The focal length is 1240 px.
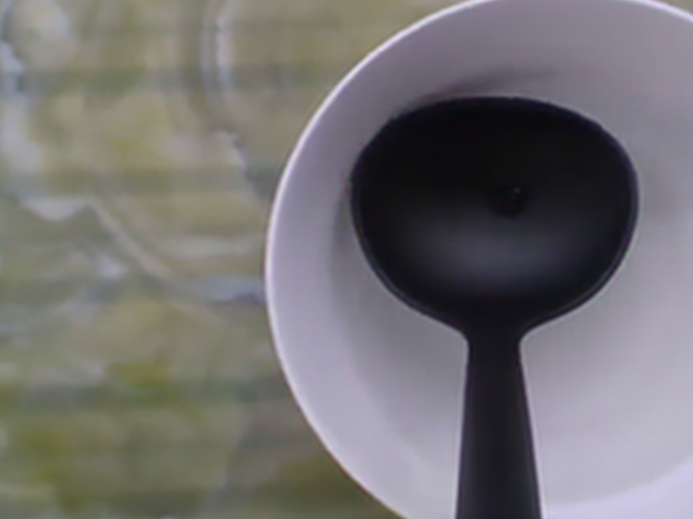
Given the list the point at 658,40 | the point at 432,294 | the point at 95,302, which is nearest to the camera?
the point at 432,294

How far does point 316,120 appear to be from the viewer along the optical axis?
38.2cm

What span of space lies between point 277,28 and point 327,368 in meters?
0.154

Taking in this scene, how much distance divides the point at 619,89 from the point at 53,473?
0.246 meters

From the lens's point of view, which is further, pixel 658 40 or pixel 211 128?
pixel 211 128

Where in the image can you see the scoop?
[492,202]

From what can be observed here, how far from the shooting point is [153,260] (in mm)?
481

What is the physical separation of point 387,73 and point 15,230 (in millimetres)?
172

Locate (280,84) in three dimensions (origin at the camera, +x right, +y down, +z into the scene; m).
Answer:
(-0.025, -0.067, 0.486)

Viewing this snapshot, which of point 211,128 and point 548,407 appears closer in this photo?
point 548,407

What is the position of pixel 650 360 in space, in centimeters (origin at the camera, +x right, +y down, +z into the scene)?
(10.7, 3.6, 43.2)

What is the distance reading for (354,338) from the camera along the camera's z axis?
1.378ft

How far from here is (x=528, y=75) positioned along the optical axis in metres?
0.425

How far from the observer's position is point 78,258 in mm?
484

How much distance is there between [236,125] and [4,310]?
109 millimetres

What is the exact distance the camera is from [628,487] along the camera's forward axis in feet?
1.316

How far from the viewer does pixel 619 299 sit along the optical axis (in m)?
0.441

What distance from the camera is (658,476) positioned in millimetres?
400
